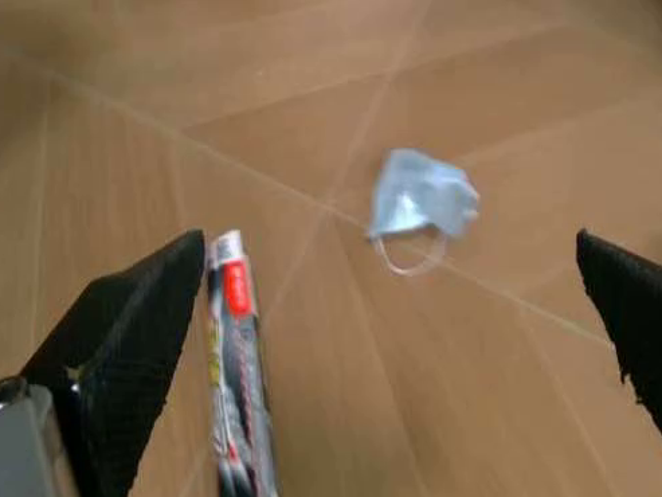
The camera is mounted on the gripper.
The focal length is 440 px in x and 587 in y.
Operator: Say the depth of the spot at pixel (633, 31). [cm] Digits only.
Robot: 60.4
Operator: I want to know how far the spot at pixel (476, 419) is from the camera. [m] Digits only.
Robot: 0.352
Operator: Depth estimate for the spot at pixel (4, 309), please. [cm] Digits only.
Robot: 39.7
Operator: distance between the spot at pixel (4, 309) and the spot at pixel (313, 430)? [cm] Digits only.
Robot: 29.6
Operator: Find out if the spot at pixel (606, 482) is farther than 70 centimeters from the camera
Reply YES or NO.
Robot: NO
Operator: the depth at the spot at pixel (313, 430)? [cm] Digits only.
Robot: 35.0
